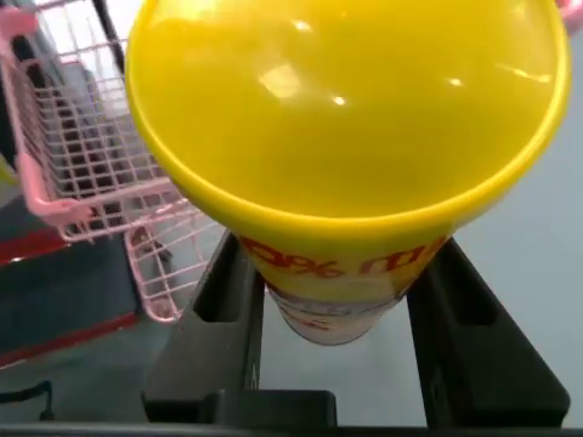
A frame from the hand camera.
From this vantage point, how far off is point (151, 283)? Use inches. Around 40.2 in.
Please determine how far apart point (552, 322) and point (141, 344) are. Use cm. About 116.1 cm.
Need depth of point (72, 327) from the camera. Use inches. Maybe 36.8 in.
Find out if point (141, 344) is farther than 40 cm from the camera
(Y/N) Y
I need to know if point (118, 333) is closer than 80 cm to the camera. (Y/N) N
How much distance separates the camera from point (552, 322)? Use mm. Estimated at 1187 mm.
